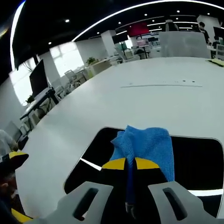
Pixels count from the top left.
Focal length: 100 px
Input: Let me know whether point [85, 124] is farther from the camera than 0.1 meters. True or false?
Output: True.
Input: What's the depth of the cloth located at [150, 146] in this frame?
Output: 0.113 meters.
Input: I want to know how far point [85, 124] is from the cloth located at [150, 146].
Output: 0.193 meters.
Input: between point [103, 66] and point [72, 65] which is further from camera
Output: Point [72, 65].
